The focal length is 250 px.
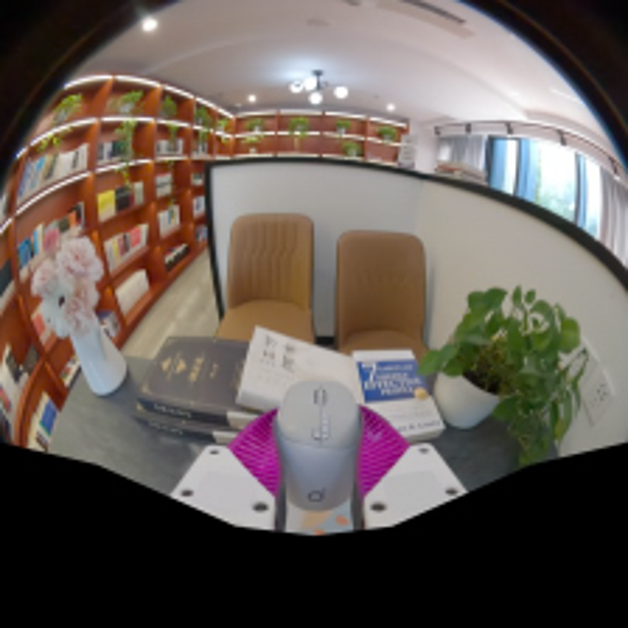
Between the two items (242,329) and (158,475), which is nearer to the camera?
(158,475)

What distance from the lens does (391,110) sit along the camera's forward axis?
2.918 m

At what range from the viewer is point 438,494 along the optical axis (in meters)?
0.058

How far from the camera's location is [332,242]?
1269mm

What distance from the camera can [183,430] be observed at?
33.0 cm

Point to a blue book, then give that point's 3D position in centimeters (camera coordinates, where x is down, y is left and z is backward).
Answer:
[393,377], at (12.7, -15.8, -46.0)

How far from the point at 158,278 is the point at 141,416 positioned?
222.9 cm

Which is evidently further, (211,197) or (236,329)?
(211,197)

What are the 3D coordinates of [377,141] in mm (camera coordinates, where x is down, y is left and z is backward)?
(-3045, -1106, -3457)

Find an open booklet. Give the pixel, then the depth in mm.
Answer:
(292, 365), 401 mm

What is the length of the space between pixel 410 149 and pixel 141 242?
2.275 meters

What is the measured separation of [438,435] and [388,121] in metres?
4.727

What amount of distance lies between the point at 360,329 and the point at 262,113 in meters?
4.313

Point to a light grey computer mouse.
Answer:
(315,444)

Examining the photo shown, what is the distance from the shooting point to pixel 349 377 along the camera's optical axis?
444 mm

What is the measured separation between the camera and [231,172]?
1.046 metres

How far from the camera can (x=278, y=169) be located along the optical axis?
3.467 feet

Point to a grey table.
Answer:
[113, 427]

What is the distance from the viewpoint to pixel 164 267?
6.826 ft

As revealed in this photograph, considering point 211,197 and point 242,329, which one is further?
point 211,197

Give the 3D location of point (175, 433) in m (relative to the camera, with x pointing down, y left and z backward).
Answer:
(0.209, 0.243, -0.337)

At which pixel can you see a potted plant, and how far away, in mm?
(520, 360), 214 mm
